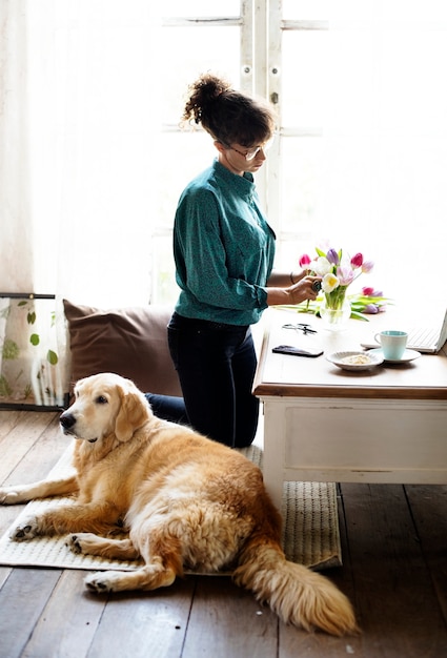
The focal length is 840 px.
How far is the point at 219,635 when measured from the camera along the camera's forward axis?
6.85ft

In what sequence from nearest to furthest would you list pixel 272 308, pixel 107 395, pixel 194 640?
pixel 194 640, pixel 107 395, pixel 272 308

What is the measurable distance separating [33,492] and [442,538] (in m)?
1.34

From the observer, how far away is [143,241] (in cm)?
367

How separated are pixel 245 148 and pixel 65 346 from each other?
139cm

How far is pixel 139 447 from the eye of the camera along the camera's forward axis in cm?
267

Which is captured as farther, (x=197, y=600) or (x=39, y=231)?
(x=39, y=231)

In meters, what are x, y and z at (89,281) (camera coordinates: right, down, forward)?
(-0.59, -0.21, 3.70)

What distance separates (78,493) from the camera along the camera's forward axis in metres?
2.82

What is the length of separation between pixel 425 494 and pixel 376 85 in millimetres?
1647

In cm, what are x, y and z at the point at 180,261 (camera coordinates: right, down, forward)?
(-15, -23, 286)

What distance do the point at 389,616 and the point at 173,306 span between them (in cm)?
189

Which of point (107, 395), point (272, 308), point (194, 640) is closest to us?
point (194, 640)

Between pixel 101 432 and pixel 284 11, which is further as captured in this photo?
pixel 284 11

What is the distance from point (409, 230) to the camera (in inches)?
139

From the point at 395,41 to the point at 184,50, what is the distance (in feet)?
2.92

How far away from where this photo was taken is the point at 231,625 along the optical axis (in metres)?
2.13

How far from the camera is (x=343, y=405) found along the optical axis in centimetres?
232

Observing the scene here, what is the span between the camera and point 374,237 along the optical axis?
3.52 metres

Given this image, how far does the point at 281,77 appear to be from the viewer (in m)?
3.61

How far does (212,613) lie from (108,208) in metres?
1.98

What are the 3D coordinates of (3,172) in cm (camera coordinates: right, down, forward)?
(-96, -68, 366)

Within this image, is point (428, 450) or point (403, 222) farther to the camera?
point (403, 222)
